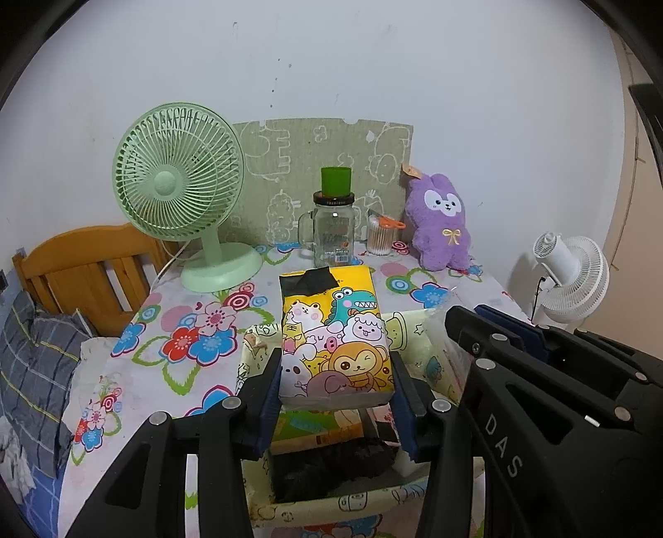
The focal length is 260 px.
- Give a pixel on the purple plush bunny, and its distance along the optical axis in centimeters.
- (441, 224), 46.4 cm
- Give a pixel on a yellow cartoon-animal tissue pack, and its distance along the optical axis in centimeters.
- (336, 344), 10.9 cm
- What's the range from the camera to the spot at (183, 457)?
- 6.0 cm
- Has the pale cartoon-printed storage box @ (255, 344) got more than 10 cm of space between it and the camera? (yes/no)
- yes
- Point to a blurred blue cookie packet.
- not in view
